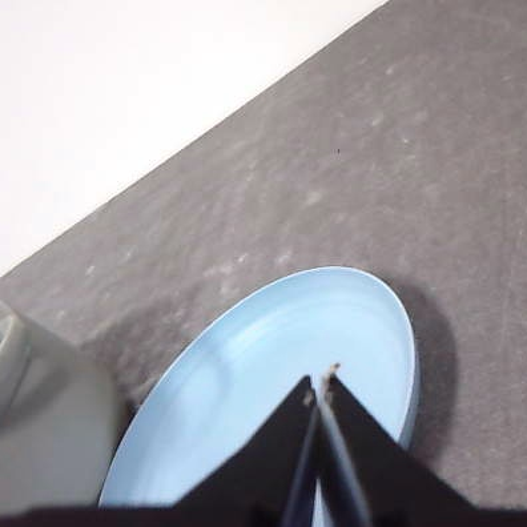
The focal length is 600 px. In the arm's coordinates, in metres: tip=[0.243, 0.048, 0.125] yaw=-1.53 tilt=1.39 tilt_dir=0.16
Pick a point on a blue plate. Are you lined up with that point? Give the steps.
Blue plate: at (269, 385)
Where the gripper would land if lowered vertically: below the picture
Gap right in the picture: about -0.108 m
Gap up in the picture: about 0.157 m
Picture right, in the arm's axes = (cos(yaw), sin(yaw)) = (cos(-1.53), sin(-1.53)) = (0.041, -0.999)
Picture up, in the arm's axes = (-sin(yaw), cos(yaw)) = (0.999, 0.041)
Move = gap right * picture right + gap up * picture up = -0.108 * (0.041, -0.999) + 0.157 * (0.999, 0.041) = (0.152, 0.114) m
Goal = tip + move = (0.243, 0.048) + (0.152, 0.114) = (0.395, 0.162) m
Length of the move = sqrt(0.152^2 + 0.114^2) = 0.190 m
Lined up (within 0.02 m)? 0.190 >= 0.02, so no
